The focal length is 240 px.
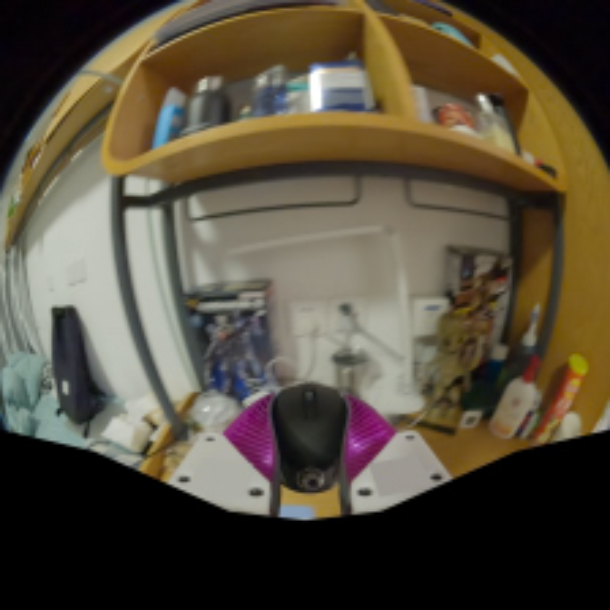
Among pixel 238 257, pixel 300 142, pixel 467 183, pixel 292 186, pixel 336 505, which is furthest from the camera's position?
pixel 238 257

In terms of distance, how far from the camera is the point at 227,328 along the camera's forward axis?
1.606ft

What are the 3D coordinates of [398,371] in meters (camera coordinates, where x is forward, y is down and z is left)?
(0.588, 0.181, -0.251)

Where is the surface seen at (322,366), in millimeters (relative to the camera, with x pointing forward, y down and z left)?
(597, 159, -44)

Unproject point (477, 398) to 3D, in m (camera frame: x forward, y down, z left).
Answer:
(0.427, 0.230, -0.419)

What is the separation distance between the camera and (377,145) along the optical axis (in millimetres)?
254

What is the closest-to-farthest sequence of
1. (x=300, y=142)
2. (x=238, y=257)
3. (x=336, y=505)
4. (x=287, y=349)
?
1. (x=300, y=142)
2. (x=336, y=505)
3. (x=238, y=257)
4. (x=287, y=349)

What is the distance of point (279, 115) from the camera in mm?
186

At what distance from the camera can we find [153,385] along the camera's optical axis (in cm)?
38.1

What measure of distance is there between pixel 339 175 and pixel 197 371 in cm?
57.3

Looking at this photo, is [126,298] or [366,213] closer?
[126,298]

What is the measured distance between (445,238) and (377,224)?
17.9 centimetres

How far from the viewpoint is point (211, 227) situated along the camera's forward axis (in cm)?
50.4

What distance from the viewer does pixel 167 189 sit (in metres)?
0.348

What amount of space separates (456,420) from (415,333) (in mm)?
241

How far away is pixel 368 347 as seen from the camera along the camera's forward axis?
57.6 centimetres

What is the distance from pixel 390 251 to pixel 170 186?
0.481m

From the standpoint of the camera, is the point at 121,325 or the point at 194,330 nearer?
the point at 194,330

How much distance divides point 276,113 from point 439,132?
0.208 meters

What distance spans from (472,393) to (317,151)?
0.615 metres

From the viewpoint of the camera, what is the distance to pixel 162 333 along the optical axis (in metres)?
0.574

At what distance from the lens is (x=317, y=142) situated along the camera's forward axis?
251 millimetres

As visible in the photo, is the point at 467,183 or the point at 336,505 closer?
the point at 336,505
